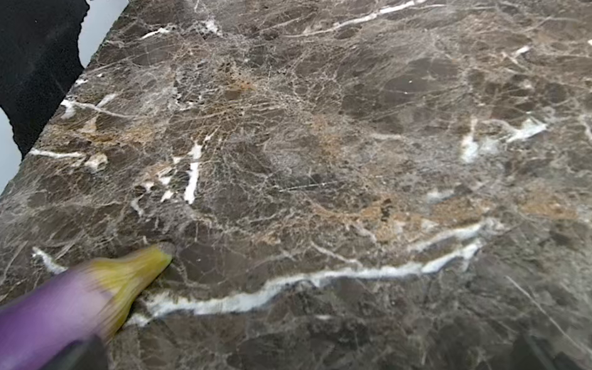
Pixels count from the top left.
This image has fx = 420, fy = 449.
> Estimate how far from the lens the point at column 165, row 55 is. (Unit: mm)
~320 millimetres
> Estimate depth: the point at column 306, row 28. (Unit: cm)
~29.5 centimetres
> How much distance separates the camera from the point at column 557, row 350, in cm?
~15.5 centimetres
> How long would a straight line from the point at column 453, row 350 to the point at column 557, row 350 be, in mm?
~35 millimetres
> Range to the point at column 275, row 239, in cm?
~20.8 centimetres
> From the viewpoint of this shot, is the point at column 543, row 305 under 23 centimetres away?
yes
